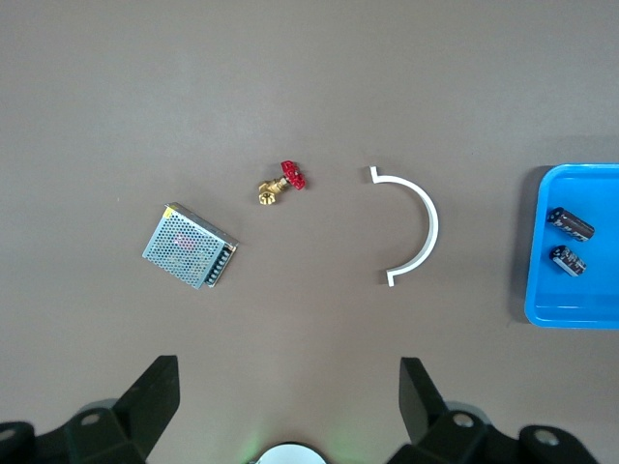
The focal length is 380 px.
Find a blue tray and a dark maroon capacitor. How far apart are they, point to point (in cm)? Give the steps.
Blue tray: at (583, 302), depth: about 62.7 cm
Dark maroon capacitor: at (559, 217), depth: about 57.1 cm
Gap in the image plane: about 16.1 cm
Depth gap = 62.7 - 57.1 = 5.6 cm
Distance = sqrt(gap in the image plane^2 + depth gap^2) = sqrt(16.1^2 + 5.6^2) = 17.0 cm
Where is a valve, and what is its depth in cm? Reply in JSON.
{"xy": [293, 178], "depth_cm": 56.9}
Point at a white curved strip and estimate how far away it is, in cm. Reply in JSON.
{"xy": [432, 234], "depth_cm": 59.8}
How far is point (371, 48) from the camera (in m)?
0.565
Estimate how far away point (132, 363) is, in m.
0.702
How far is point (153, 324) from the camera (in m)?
0.682
